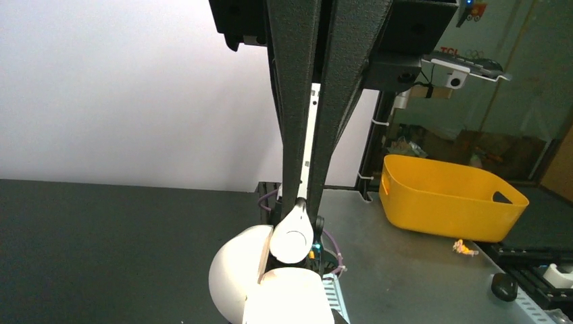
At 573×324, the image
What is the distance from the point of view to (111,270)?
1.579ft

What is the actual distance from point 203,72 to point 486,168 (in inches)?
132.51

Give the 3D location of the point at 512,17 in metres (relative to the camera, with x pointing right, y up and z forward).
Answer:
(1.865, 1.229, 2.425)

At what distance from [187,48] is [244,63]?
12.8cm

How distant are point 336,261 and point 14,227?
60.4 cm

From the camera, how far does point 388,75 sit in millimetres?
141

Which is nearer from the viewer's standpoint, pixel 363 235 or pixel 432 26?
pixel 432 26

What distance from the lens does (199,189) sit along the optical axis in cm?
79.7

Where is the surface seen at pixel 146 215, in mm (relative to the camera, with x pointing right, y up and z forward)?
(-303, -109, 622)

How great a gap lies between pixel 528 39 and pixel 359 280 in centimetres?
307.1

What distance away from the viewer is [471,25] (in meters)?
2.422

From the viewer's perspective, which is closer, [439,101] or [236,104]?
[236,104]

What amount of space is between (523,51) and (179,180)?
314.2cm

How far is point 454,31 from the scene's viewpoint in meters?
2.435

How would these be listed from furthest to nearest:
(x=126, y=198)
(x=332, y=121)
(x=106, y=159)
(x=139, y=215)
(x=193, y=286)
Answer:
(x=106, y=159) > (x=126, y=198) > (x=139, y=215) > (x=193, y=286) > (x=332, y=121)

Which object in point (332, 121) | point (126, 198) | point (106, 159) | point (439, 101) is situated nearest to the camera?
point (332, 121)

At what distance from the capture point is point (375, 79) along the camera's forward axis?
0.143m

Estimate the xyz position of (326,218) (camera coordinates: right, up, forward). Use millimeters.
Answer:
(88, -129, 702)

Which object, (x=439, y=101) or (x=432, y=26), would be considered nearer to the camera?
(x=432, y=26)

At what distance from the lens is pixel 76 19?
603 mm

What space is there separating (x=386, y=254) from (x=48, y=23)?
0.845 meters

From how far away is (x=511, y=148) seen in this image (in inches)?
119.42

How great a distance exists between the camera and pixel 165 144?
73.4cm
